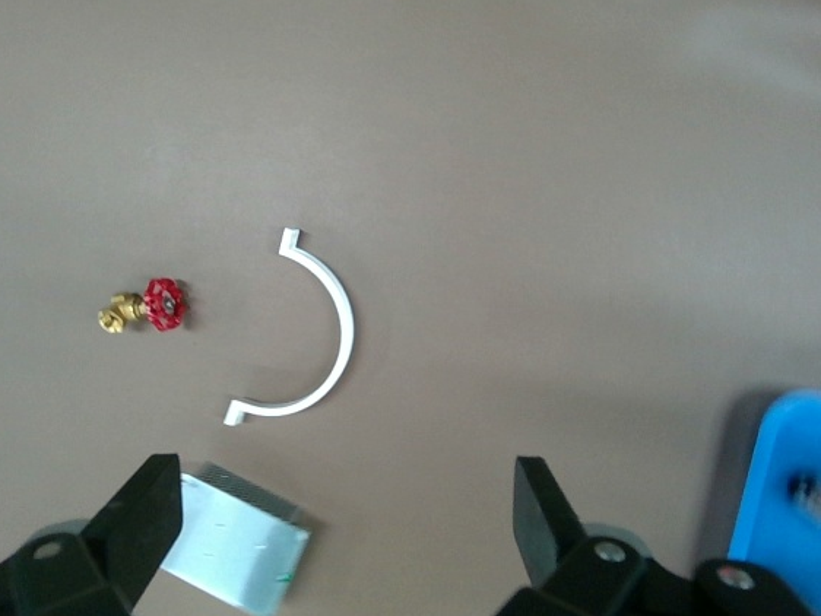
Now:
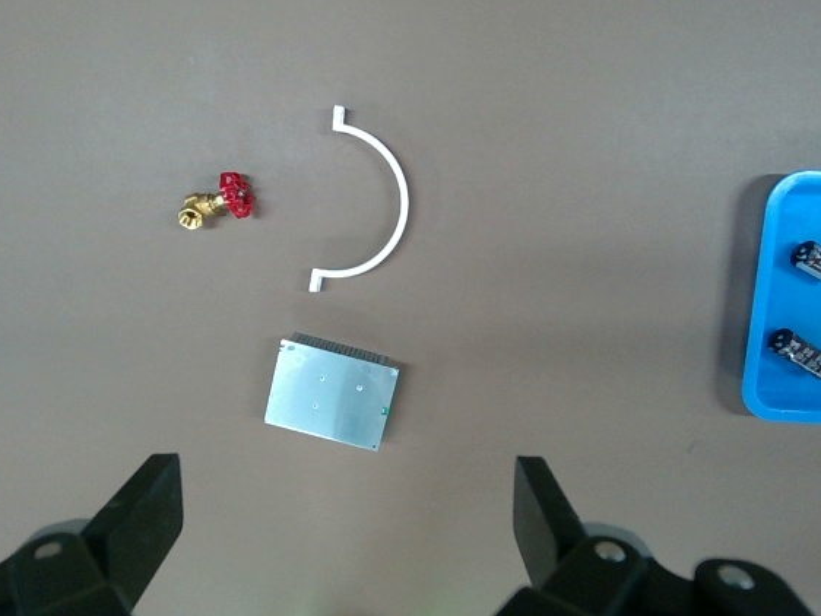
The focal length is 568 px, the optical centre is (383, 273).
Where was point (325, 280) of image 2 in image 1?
[246, 415]
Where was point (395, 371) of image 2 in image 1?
[304, 534]
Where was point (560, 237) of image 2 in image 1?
[517, 413]
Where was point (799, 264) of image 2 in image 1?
[798, 496]
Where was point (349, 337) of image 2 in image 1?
[265, 480]
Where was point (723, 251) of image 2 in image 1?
[704, 464]
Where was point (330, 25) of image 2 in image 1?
[299, 139]
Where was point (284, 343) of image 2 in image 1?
[186, 478]
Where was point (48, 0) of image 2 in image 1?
[15, 66]
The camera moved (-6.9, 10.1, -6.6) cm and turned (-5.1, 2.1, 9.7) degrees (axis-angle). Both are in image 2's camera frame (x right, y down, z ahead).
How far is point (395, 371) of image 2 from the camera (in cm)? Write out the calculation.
Same point in image 1: (304, 534)
Lens distortion: small
With the camera's turn undone = (304, 534) rotated by (5.1, -2.1, -9.7) degrees = (326, 487)
Shift in y = 487 − 371 = 116 px
Pixels from centre = 487 − 273 = 214 px
Depth = (focal length × move down − pixels from centre × move ahead) / shift = (568 × 10.1 − 214 × (-6.6)) / 116 = (5736.8 − (-1412.4)) / 116 = 7149.2 / 116 = 61.6 cm
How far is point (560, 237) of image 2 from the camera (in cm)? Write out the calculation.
Same point in image 1: (517, 413)
Lens distortion: small
With the camera's turn undone = (517, 413) rotated by (5.1, -2.1, -9.7) degrees = (510, 338)
Shift in y = 338 − 237 = 101 px
Pixels from centre = 338 − 273 = 65 px
Depth = (focal length × move down − pixels from centre × move ahead) / shift = (568 × 10.1 − 65 × (-6.6)) / 101 = (5736.8 − (-429)) / 101 = 6165.8 / 101 = 61.0 cm
